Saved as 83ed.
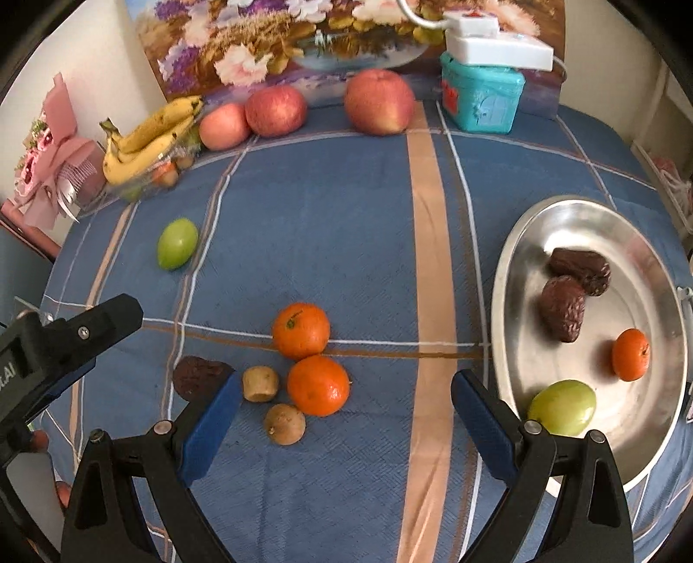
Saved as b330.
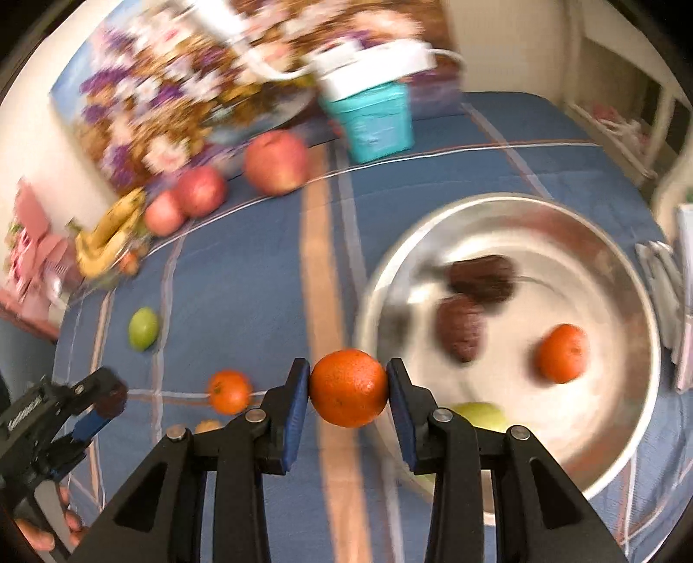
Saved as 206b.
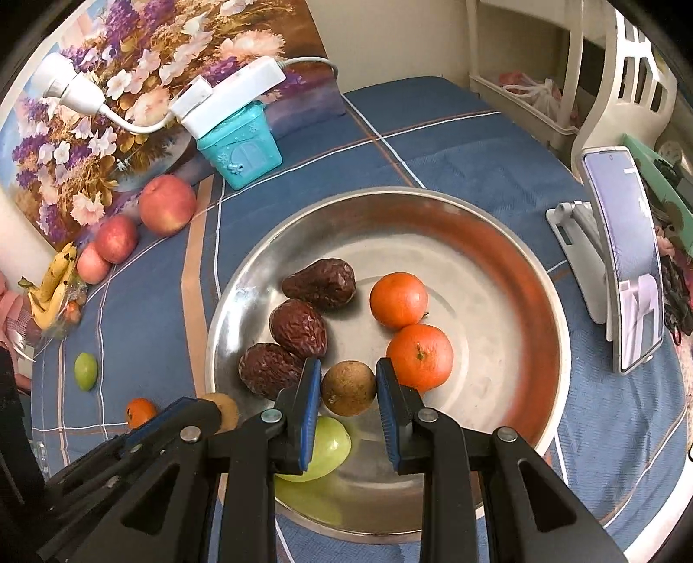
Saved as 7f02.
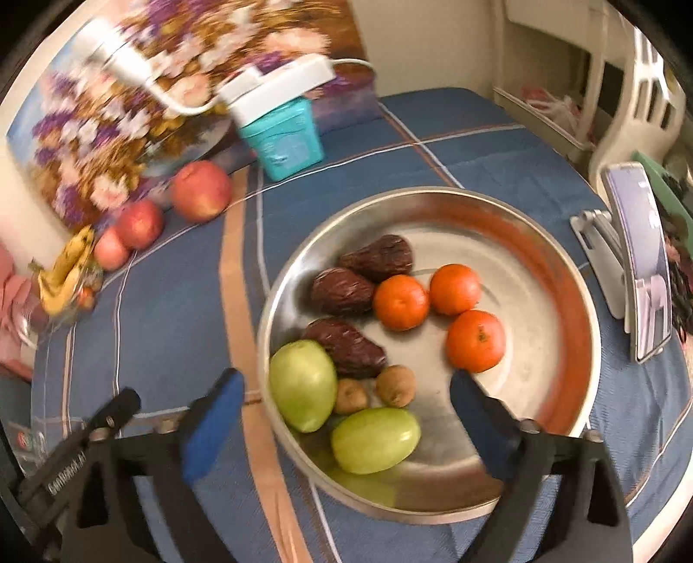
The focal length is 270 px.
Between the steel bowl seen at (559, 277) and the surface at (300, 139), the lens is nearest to the steel bowl seen at (559, 277).
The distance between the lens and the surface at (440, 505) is 0.10 m.
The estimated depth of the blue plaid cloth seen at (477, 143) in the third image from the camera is 0.22 m.
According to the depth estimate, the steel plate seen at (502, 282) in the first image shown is 0.13 m from the camera.
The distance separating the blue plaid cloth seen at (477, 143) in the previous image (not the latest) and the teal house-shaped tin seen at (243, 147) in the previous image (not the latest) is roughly 0.25 m.
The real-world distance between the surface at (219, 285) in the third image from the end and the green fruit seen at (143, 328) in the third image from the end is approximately 0.11 m.
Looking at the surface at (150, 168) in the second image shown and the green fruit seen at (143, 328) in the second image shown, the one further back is the surface at (150, 168) in the second image shown.
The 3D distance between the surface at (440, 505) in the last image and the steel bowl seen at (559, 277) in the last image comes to 0.16 m.
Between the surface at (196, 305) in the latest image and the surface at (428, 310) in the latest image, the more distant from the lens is the surface at (196, 305) in the latest image.
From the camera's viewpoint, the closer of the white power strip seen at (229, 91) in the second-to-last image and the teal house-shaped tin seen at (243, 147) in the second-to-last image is the white power strip.
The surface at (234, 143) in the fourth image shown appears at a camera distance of 0.29 m.
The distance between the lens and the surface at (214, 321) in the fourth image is 0.21 m.
